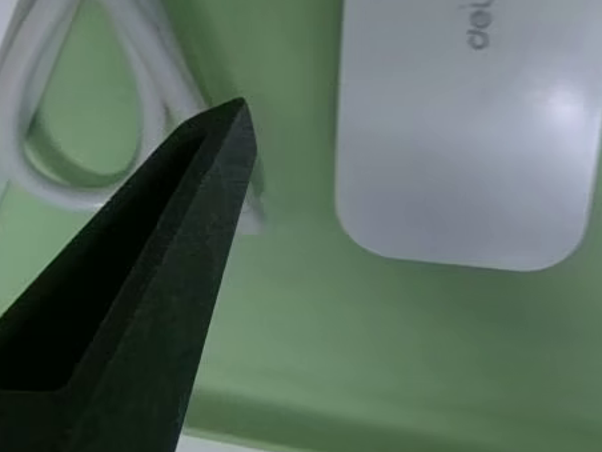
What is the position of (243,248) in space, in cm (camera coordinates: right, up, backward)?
(-1.4, -0.6, -24.7)

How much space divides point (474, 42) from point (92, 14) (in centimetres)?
10.3

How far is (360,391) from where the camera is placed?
254mm

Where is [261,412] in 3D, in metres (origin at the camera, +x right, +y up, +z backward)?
(-0.010, -0.053, -0.262)

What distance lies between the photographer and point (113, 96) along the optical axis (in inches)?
9.48

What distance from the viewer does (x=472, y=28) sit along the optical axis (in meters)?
0.184

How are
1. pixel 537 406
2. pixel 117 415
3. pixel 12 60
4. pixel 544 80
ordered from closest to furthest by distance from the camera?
pixel 117 415 < pixel 544 80 < pixel 12 60 < pixel 537 406

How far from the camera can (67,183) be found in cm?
25.2

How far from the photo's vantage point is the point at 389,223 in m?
0.209

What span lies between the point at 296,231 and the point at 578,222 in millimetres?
79

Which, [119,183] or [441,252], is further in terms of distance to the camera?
[119,183]

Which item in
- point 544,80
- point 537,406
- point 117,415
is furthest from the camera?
point 537,406

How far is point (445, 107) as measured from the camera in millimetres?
192

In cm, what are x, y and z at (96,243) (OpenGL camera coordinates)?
(-2.0, -0.2, -9.6)

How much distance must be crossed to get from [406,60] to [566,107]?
0.037 metres

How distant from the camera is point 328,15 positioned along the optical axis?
0.221m

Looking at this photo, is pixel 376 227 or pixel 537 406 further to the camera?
pixel 537 406

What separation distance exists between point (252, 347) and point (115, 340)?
174mm

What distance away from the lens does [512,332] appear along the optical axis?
0.238 metres

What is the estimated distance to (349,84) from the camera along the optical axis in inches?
7.70

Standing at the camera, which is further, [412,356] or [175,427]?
[412,356]

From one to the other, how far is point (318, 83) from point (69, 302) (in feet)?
0.477

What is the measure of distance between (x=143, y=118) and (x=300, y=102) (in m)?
0.040
